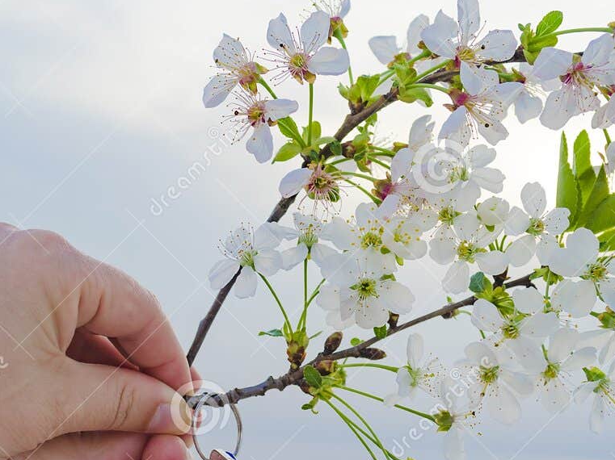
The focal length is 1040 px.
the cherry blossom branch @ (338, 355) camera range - 11.1 in.
